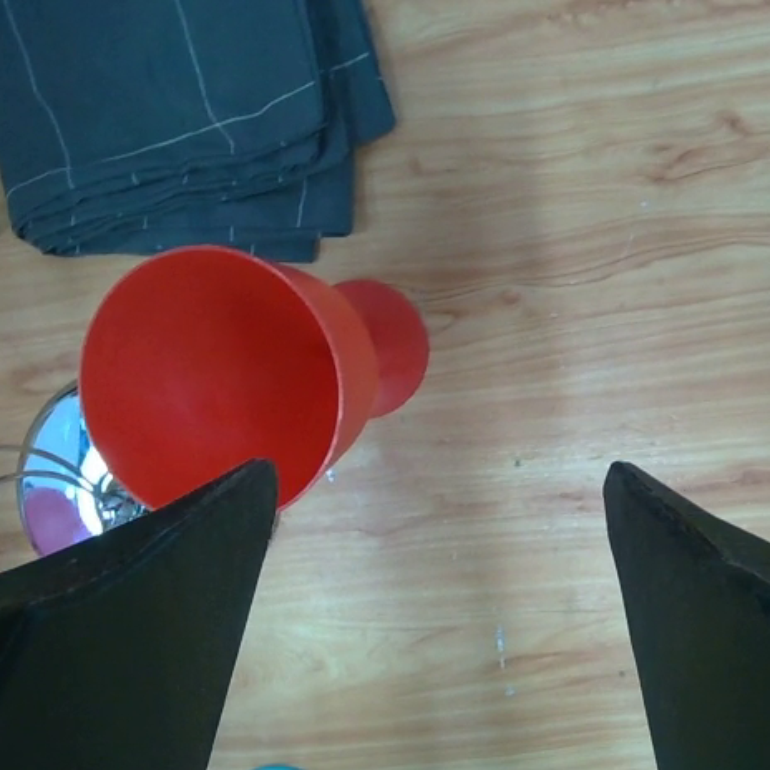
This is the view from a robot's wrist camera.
**Question:** Quick one: lateral offset from the jaws to the grey cloth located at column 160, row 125?
1) 14.8 cm right 2) 14.8 cm left
**Answer:** 2

**Question:** how much further does the gripper need to advance to be level with the grey cloth
1) 11.4 cm 2) 23.1 cm
**Answer:** 2

